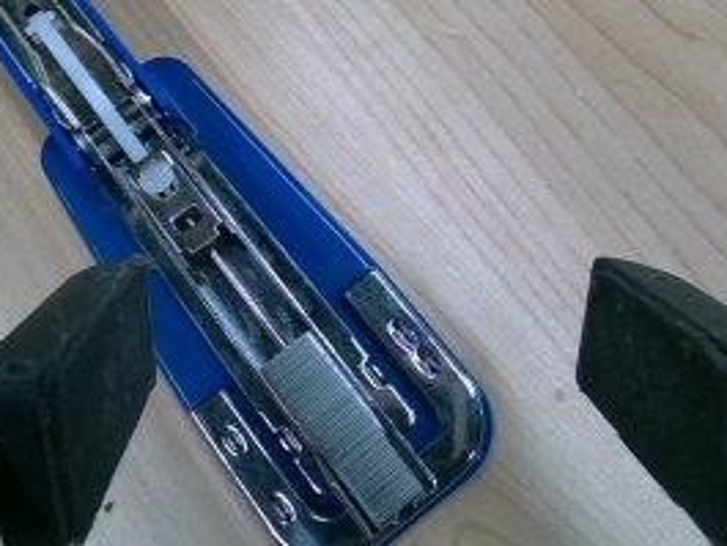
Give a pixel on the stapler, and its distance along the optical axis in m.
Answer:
[155, 209], 0.129 m

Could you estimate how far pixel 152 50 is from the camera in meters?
0.170

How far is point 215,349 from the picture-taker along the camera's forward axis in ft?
0.440

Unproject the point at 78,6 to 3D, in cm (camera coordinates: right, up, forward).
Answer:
(-6.9, 6.4, 13.7)

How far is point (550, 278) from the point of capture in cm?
15.2

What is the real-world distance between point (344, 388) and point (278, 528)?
0.114 feet

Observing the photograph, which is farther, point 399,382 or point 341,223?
point 341,223

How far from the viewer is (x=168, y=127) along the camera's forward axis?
136mm

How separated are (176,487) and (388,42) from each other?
13.0 centimetres

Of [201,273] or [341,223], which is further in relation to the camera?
[341,223]

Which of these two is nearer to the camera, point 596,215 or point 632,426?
point 632,426

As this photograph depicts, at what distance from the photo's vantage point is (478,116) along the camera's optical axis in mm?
162

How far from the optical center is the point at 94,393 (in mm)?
74

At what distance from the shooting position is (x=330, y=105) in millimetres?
164

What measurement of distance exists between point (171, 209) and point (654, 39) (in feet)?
0.445

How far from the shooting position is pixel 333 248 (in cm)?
14.3

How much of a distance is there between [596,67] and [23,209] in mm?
162

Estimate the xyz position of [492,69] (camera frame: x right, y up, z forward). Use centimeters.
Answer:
(3.5, 5.6, 16.5)
